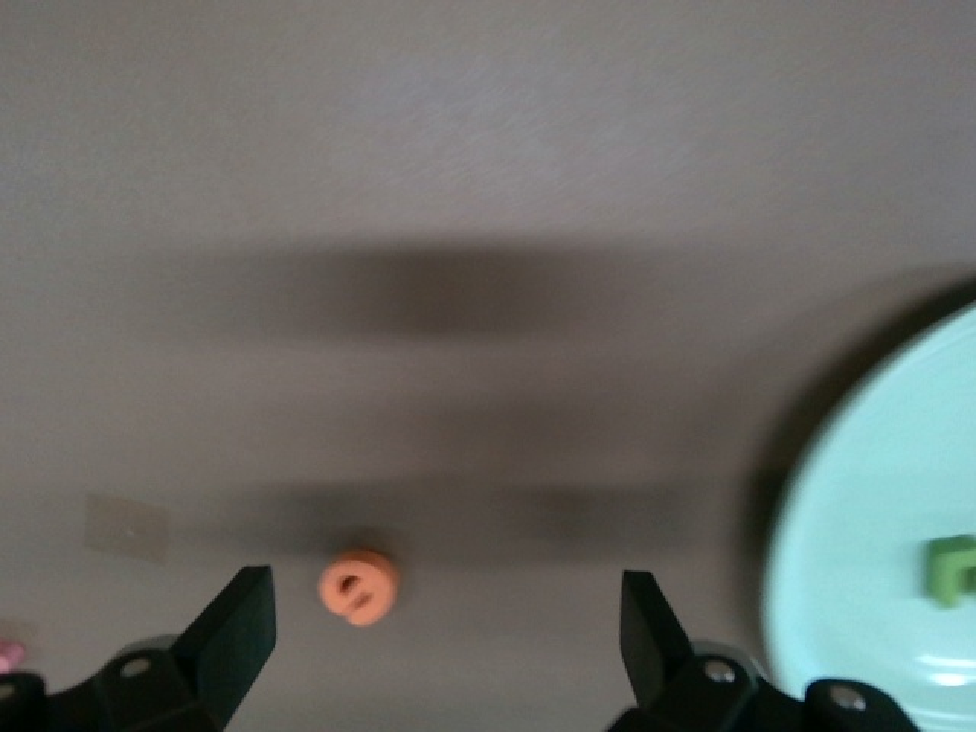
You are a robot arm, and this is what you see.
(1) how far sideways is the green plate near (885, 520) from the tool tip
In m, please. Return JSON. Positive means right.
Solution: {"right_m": 0.147}
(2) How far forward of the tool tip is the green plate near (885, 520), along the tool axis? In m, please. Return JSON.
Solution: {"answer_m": 0.037}
